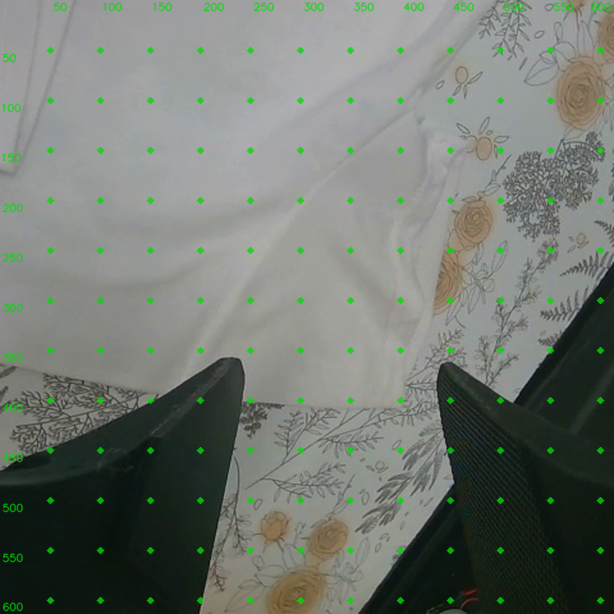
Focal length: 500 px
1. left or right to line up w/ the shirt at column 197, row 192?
Left
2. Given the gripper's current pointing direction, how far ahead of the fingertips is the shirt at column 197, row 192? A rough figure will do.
Approx. 4 inches
